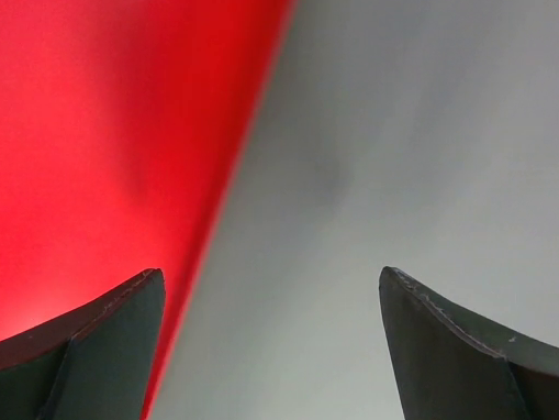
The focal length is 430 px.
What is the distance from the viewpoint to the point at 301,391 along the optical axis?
227 mm

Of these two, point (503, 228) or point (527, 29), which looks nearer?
point (527, 29)

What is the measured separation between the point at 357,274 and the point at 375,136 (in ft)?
0.206

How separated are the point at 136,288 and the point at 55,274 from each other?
0.092 meters

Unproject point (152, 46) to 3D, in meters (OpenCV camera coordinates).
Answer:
(-0.043, -0.054, 0.143)

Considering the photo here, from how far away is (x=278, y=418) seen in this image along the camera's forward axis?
0.238 m

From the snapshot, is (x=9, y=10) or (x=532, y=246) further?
(x=532, y=246)

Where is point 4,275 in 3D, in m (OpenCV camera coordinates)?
(-0.125, 0.030, 0.189)

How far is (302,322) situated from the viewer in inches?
8.00

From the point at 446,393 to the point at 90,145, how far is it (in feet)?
0.463

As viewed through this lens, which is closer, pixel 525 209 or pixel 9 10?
pixel 9 10

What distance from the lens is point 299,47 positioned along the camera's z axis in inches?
5.72

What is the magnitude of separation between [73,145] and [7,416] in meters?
0.119

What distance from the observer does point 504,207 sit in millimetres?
174

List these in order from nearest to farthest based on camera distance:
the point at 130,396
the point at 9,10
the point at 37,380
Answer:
the point at 37,380, the point at 130,396, the point at 9,10

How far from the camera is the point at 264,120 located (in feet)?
0.515

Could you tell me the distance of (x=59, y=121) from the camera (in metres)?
0.155

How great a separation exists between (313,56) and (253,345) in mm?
137

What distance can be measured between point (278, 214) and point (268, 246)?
0.052ft

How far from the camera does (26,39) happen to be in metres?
0.141

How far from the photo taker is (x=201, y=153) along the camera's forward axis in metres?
0.162

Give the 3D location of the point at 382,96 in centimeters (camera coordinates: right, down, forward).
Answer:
(3.6, -4.0, 15.3)

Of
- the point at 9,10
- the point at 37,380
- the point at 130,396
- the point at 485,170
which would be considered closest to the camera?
the point at 37,380
